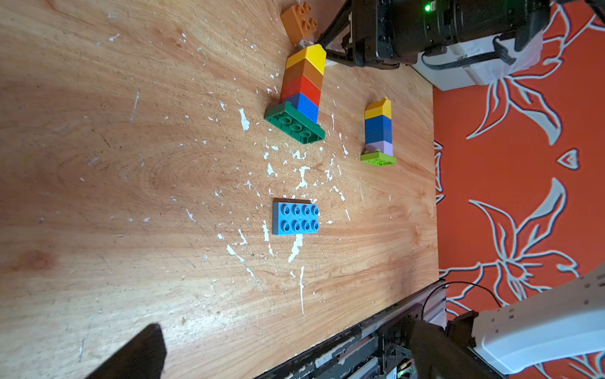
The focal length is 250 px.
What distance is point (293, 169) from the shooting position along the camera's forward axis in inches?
11.24

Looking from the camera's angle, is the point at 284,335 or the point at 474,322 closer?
the point at 284,335

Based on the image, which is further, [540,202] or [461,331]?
[540,202]

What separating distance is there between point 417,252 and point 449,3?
0.460 meters

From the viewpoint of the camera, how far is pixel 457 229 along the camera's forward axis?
70.6cm

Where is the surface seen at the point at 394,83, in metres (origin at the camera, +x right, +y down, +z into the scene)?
(0.183, -0.198, 0.517)

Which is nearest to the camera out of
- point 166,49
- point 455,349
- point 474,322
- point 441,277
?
point 455,349

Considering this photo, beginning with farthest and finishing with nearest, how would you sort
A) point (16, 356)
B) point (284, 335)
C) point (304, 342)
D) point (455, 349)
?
point (304, 342)
point (284, 335)
point (16, 356)
point (455, 349)

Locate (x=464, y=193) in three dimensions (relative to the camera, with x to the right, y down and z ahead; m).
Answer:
(0.434, 0.011, 0.706)

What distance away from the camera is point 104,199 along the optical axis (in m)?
0.152

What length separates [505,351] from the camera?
14.12 inches

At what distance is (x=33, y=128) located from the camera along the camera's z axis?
0.427 feet

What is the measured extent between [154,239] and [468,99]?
0.832 metres

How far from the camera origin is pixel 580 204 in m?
0.576

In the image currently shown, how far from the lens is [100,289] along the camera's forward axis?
148mm

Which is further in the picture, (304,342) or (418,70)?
(418,70)

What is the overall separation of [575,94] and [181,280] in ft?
2.804

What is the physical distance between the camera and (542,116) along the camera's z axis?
633 mm

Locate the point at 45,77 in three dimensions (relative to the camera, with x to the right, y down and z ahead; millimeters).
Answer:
(-149, -60, 135)

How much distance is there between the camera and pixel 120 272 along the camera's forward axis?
15.6 centimetres

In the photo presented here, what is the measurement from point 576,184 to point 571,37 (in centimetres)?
31.4

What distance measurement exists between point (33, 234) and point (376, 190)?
0.412 m

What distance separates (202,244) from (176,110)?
102 mm
